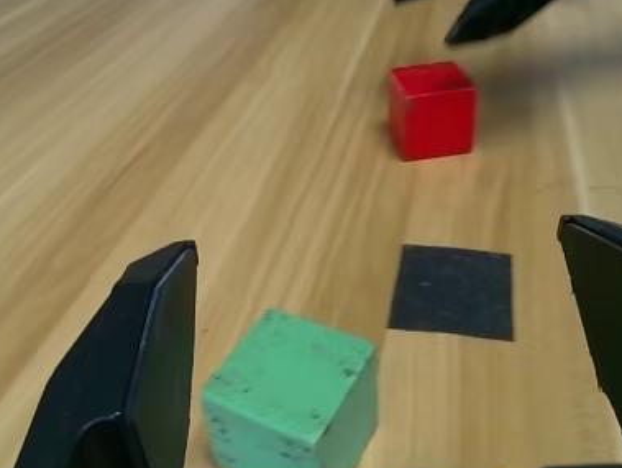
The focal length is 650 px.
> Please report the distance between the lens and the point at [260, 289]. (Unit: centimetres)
28.3cm
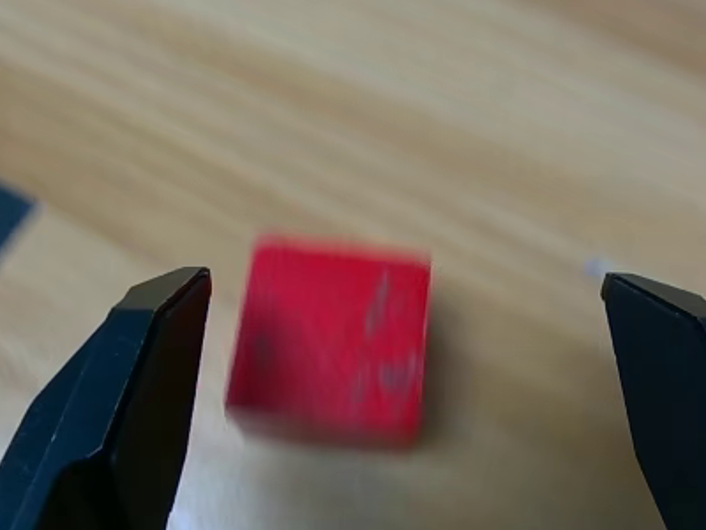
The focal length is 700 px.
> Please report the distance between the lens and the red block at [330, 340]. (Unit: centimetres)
14.1cm
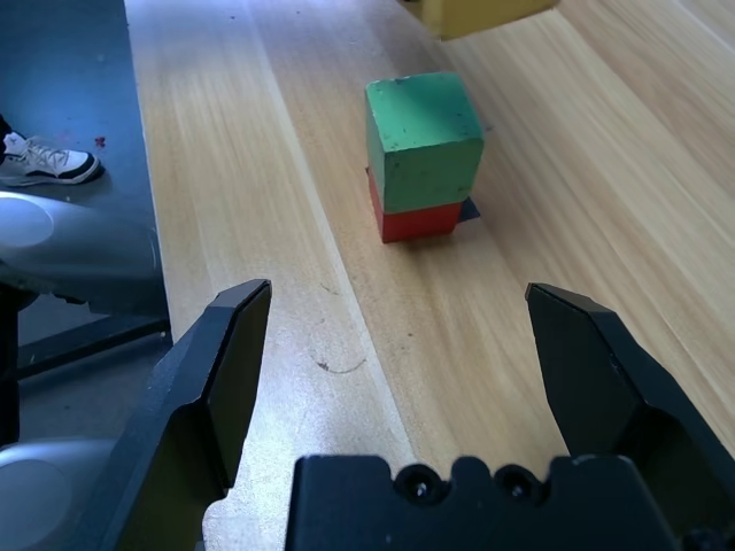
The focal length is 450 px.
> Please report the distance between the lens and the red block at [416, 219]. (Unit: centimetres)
22.6cm
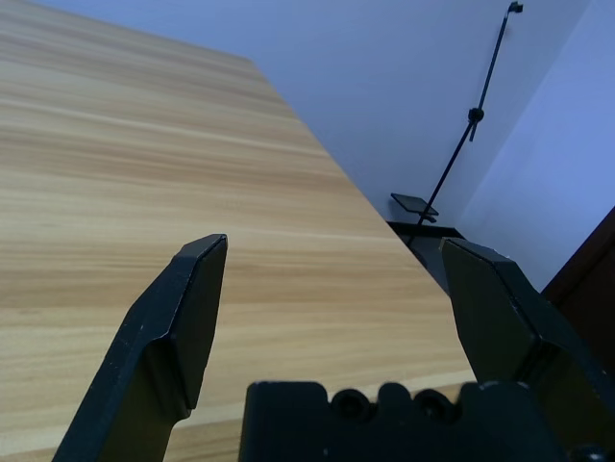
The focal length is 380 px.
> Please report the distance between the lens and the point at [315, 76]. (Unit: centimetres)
121.1cm
